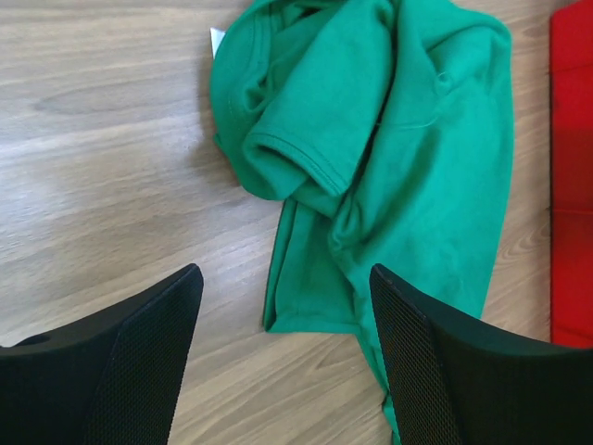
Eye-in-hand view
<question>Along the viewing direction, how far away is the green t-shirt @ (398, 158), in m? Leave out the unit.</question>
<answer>0.212</answer>
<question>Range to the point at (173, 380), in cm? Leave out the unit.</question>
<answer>11.8</answer>
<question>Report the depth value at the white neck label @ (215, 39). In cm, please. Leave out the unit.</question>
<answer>21.0</answer>
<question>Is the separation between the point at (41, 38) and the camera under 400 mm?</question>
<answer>yep</answer>
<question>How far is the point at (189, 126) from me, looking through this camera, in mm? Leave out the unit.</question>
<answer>209</answer>
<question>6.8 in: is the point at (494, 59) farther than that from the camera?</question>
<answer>yep</answer>
